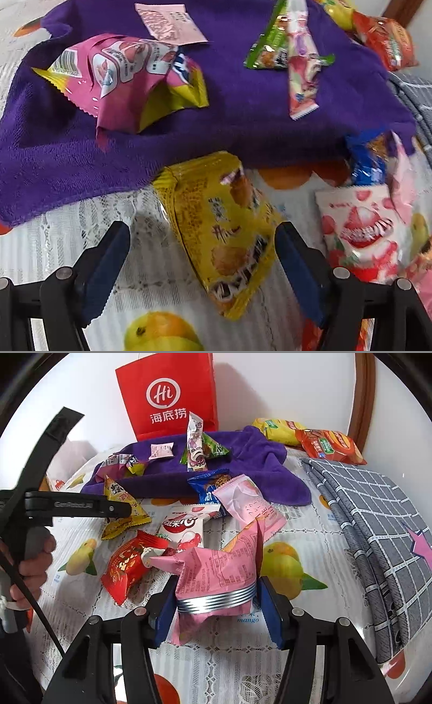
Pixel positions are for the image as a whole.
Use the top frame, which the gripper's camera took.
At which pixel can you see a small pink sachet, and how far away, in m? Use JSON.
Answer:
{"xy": [169, 23], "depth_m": 0.179}

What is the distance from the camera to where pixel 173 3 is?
206 millimetres

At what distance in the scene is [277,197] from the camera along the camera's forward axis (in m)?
0.153

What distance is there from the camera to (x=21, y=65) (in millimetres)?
103

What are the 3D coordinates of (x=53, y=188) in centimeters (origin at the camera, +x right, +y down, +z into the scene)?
(-8.7, 0.8, 10.7)

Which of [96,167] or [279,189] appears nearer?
[96,167]

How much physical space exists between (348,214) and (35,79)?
0.229 meters

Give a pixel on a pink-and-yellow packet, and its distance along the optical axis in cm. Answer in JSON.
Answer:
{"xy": [125, 79], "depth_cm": 9.6}

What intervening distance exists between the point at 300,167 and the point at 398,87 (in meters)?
0.237

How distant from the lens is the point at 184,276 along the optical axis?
4.81 inches

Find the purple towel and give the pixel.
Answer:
(245, 126)

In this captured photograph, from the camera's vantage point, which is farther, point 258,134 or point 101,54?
point 258,134

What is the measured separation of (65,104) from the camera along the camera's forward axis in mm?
134

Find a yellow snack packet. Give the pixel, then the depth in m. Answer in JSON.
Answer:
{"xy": [221, 234], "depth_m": 0.110}

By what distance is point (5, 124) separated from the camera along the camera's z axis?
9.7 centimetres

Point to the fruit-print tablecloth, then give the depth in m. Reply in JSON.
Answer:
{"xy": [24, 266], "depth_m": 0.100}

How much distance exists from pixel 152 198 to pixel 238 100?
0.332ft

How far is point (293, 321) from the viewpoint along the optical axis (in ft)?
0.394

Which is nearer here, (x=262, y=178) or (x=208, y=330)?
(x=208, y=330)

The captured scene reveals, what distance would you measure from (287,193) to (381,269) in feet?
0.308

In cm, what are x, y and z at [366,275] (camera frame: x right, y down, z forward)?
(10.3, 6.9, 12.9)

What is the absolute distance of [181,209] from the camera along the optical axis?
4.36 inches
